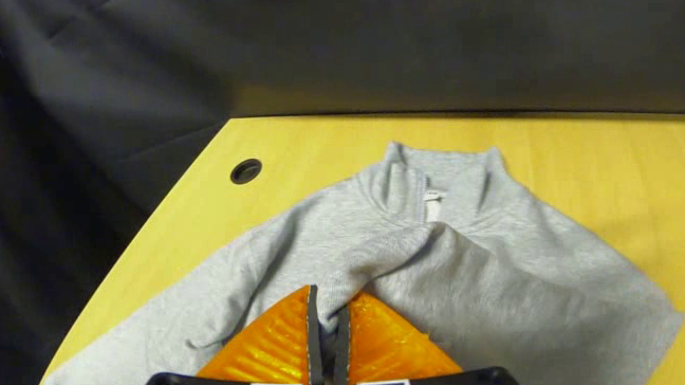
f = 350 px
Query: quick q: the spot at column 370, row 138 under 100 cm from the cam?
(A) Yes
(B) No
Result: (A)
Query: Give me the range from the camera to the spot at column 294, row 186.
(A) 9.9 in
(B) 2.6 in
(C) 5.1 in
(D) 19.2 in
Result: (D)
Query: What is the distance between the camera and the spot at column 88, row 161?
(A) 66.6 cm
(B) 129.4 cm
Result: (A)
